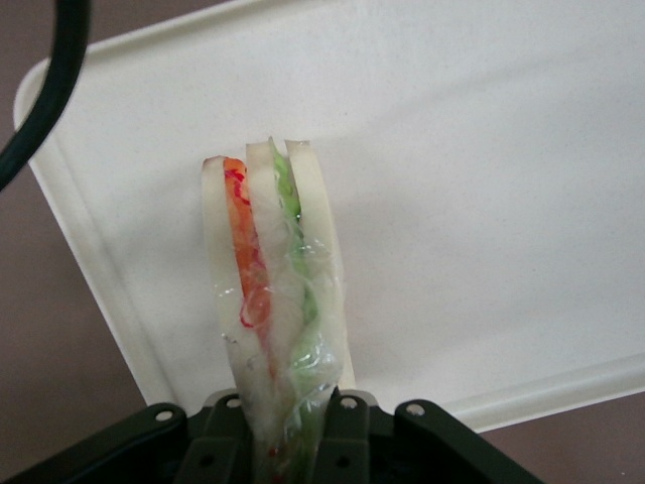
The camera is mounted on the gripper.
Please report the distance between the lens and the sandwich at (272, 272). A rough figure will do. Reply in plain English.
Relative to the camera, the sandwich at (272, 272) sits at a depth of 13 cm.
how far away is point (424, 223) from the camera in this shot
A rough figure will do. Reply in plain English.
From where the picture was taken, point (424, 223) is about 22 cm away.
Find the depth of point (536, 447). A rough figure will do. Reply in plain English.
Looking through the camera, point (536, 447) is about 26 cm away.
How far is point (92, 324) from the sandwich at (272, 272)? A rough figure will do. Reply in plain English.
The actual distance between point (92, 324) and the sandwich at (272, 272) is close to 16 cm.
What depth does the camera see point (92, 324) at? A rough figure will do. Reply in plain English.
Along the camera's viewing axis, point (92, 324) is 23 cm out.
